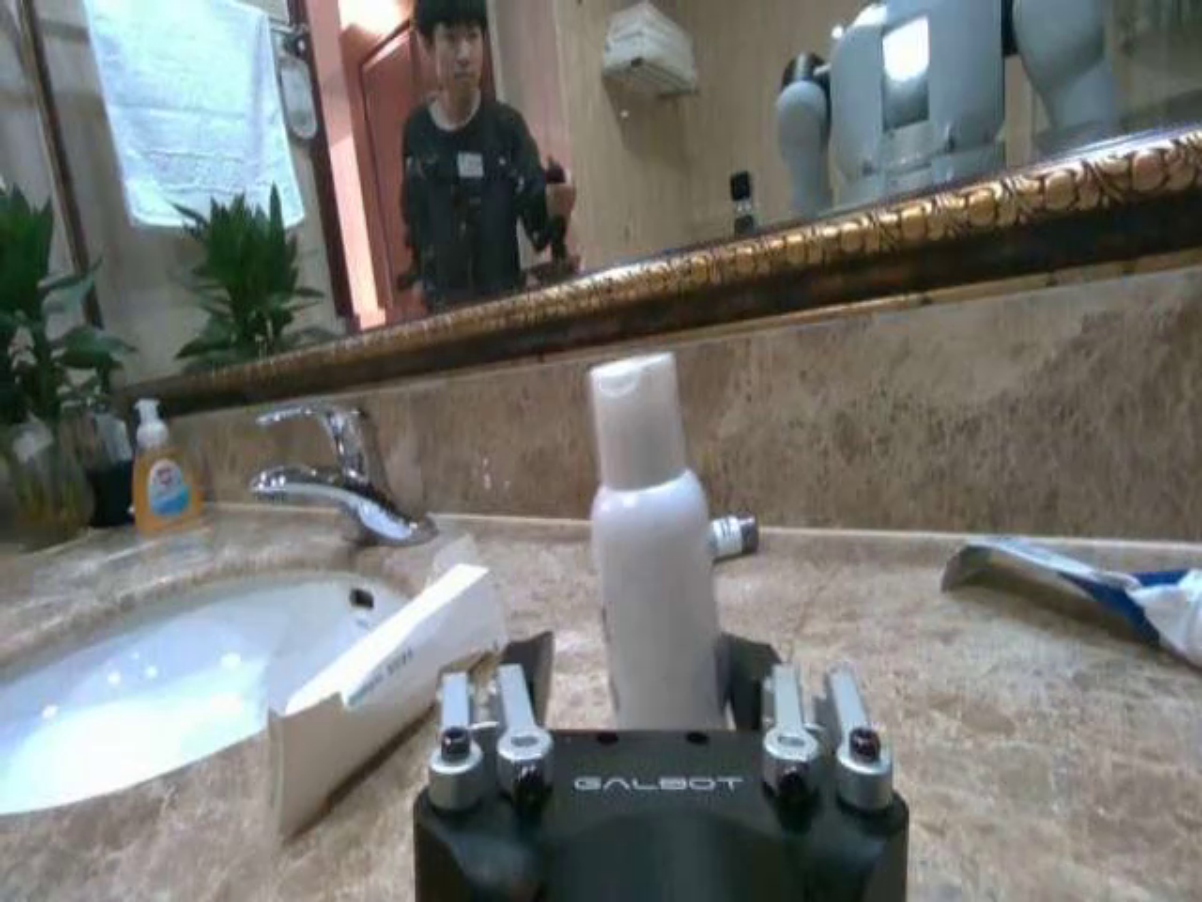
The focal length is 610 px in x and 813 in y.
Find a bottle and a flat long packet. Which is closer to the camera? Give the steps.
Bottle: pixel (650, 545), depth ≈ 19.3 cm
Flat long packet: pixel (376, 686), depth ≈ 31.1 cm
Comparison: 19.3 < 31.1
Closer: bottle
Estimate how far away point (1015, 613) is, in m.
0.328
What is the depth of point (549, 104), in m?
2.266
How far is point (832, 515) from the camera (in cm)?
47.1
